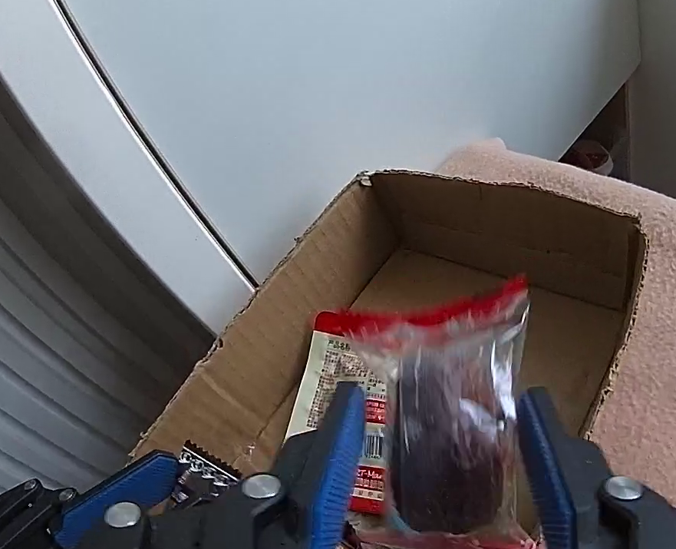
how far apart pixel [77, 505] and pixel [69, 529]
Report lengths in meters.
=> Around 0.010 m
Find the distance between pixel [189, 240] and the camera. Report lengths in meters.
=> Around 0.253 m
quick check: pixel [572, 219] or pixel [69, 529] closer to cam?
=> Pixel [69, 529]
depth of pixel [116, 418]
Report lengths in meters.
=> Around 0.410 m
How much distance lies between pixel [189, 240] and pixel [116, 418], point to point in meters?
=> Around 0.259 m
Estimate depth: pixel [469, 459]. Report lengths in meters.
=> Around 0.096 m
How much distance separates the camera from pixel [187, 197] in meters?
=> Around 0.250 m
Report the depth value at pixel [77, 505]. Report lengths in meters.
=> Around 0.134 m
